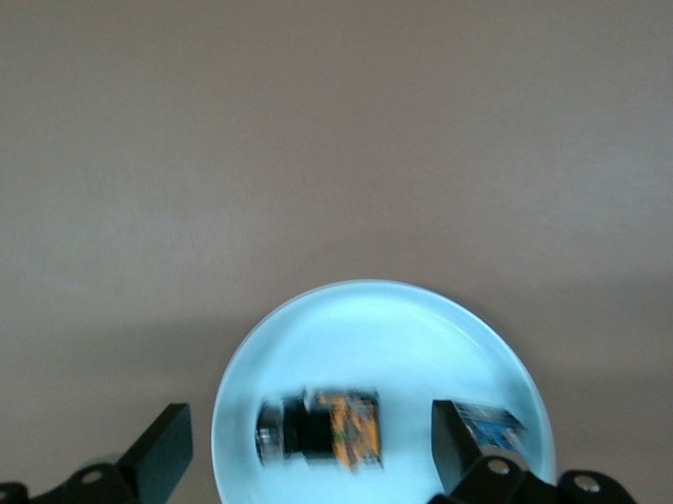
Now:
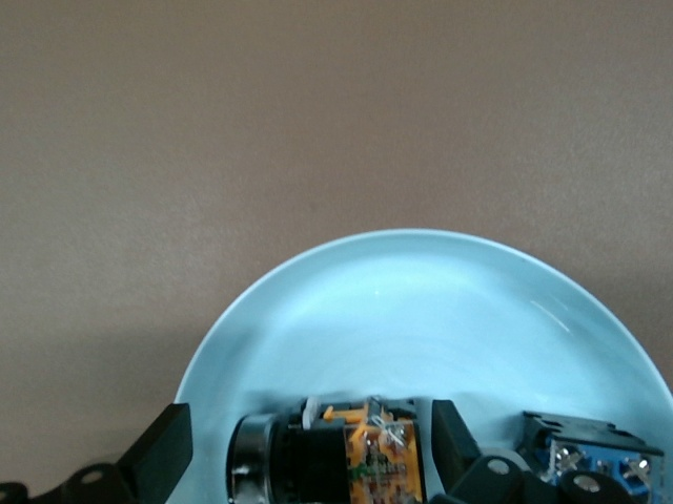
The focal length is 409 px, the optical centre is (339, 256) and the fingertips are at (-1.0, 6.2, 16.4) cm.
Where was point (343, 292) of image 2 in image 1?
[333, 317]
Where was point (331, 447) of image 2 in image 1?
[322, 421]
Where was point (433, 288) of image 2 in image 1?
[393, 317]
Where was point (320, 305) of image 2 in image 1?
[317, 325]
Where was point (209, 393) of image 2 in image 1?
[243, 379]
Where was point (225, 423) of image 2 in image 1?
[254, 401]
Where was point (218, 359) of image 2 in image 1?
[249, 358]
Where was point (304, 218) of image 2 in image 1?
[306, 265]
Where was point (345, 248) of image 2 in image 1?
[334, 291]
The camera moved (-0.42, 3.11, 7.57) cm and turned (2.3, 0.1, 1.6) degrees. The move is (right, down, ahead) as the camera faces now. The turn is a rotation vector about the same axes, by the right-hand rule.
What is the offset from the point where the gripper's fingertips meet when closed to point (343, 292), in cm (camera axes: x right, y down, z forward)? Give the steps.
Match in image 1: (333, 317)
Lens distortion: small
Without the rotation = (333, 317) rotated by (-2.3, -0.1, -1.6) degrees = (334, 334)
Parallax in y = 334 − 292 = 42 px
Pixels from centre = 334 − 256 = 78 px
Depth = (focal length × move down − pixels from centre × move ahead) ÷ parallax = (409 × 3.11 − 78 × 7.57) ÷ 42 = (1271.99 − 590.46) ÷ 42 = 681.53 ÷ 42 = 16.2 cm
Right of the camera = (x − centre x) × depth ÷ focal length = (343 − 339) × 16.2 ÷ 409 = 0.2 cm
Down from the camera = (y − centre y) × depth ÷ focal length = (292 − 256) × 16.2 ÷ 409 = 1.4 cm
Offset = (right, down, depth) − fingertips = (0.2, 1.4, 16.2) − (-1.0, 6.2, 16.4) = (1.2, -4.8, -0.2) cm
Is that point where the fingertips would close? no
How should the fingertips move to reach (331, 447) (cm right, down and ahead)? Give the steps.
Match in image 1: (322, 421)
Lens distortion: small
Without the rotation = (322, 421) rotated by (-2.3, -0.1, -1.6) degrees = (326, 441)
Parallax in y = 441 − 447 = -6 px, too small to triangulate
Depth ≈ 13.8 cm
Right of the camera = (x − centre x) × depth ÷ focal length = (331 − 339) × 13.8 ÷ 409 = -0.3 cm
Down from the camera = (y − centre y) × depth ÷ focal length = (447 − 256) × 13.8 ÷ 409 = 6.4 cm
Offset = (right, down, depth) − fingertips = (-0.3, 6.4, 13.8) − (-1.0, 6.2, 16.4) = (0.7, 0.2, -2.6) cm
Is that point where the fingertips would close? maybe
